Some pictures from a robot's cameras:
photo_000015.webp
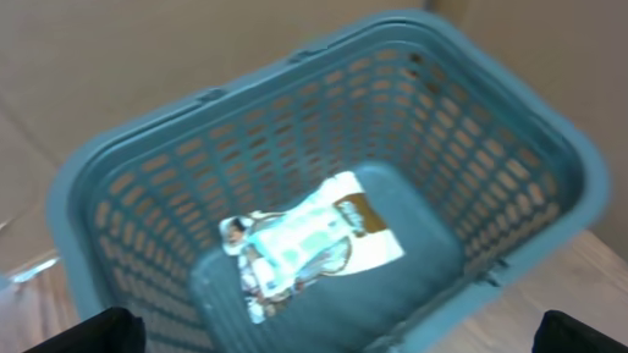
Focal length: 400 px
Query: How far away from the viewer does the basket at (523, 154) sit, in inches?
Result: 15.9
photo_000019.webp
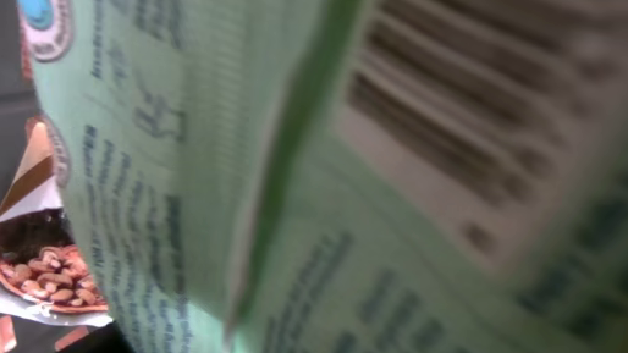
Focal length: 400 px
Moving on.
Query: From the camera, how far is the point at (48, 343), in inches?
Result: 6.0
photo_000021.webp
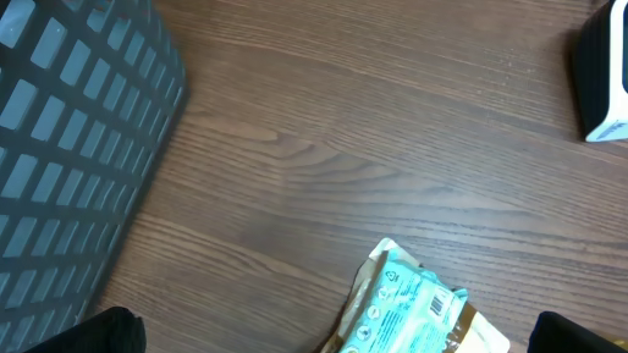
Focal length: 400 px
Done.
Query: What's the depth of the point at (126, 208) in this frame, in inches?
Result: 14.5
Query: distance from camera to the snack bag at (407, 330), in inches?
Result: 12.9
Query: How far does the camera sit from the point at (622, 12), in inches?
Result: 12.8
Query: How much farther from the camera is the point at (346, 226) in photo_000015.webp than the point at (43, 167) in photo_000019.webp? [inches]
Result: 17.0
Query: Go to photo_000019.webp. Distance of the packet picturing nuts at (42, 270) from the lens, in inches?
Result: 4.5
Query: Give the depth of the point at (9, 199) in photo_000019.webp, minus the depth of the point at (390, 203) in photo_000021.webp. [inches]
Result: -11.5
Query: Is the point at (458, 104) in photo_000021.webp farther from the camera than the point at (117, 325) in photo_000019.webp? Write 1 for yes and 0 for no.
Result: 1
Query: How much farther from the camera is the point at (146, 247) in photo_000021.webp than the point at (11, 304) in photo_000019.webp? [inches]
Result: 11.5
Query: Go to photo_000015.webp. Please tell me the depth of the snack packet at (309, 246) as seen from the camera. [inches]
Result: 20.1
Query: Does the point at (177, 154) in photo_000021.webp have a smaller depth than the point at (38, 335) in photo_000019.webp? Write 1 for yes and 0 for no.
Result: 0
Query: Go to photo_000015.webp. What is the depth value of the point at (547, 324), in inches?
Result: 3.4
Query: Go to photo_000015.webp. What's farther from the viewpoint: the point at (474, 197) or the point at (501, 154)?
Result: point at (474, 197)
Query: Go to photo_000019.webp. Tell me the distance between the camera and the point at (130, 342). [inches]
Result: 2.6
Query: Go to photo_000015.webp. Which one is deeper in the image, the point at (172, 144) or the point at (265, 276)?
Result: point at (265, 276)
